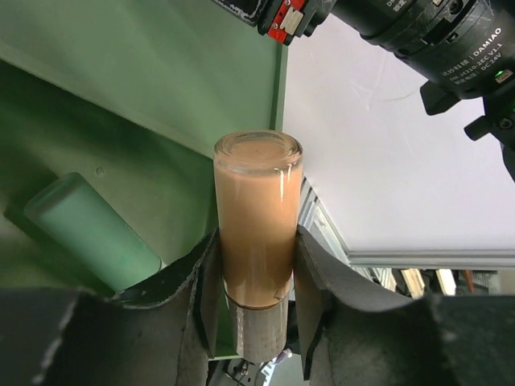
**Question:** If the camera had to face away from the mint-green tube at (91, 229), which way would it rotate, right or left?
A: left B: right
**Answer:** B: right

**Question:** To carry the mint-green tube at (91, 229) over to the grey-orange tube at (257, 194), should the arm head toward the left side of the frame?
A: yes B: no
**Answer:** B: no

